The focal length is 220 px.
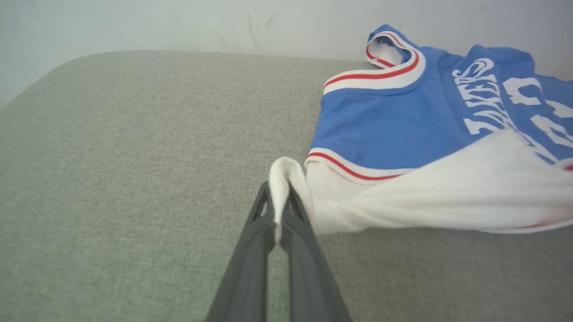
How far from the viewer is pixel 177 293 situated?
4.56 inches

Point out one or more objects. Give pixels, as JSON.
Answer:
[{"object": "white sleeve", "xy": [286, 178]}]

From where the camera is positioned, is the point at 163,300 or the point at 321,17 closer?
the point at 163,300

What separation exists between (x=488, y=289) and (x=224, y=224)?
156mm

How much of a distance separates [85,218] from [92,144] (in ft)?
0.242

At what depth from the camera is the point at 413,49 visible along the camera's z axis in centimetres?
23.7

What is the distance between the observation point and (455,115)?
0.201 meters

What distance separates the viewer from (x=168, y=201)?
0.148m

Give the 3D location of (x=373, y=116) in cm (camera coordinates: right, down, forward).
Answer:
(7.6, -3.4, 19.1)

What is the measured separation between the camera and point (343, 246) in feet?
0.426

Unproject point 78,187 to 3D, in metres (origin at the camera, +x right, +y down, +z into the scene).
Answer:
(-0.151, 0.023, 0.157)

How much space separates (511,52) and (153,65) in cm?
44.3

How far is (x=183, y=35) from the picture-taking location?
1.467ft

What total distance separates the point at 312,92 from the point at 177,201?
6.57 inches

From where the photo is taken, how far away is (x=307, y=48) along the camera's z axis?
0.443m

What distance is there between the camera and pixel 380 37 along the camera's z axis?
0.922 feet

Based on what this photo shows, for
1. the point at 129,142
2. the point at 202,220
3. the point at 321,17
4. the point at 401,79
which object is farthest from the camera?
the point at 321,17

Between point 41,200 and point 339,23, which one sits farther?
point 339,23
